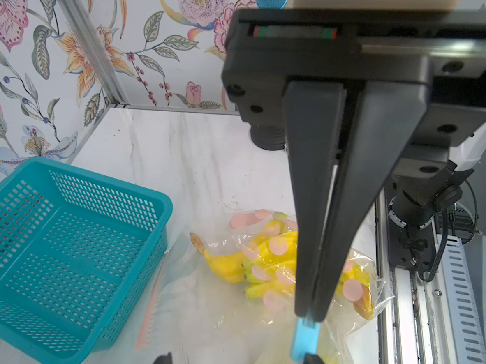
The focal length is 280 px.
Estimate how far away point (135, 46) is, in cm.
72.2
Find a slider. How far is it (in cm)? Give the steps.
Location: (304, 339)
Endpoints: (302, 361), (309, 320)
Span in the image = sqrt((309 - 302)^2 + (361 - 320)^2) = 42 px
True span ≈ 1.5 cm
Distance from the camera = focal length * true span / span in the image = 280 * 1.5 / 42 = 10.0 cm
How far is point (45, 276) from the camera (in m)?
0.516
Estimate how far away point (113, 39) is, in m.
0.720
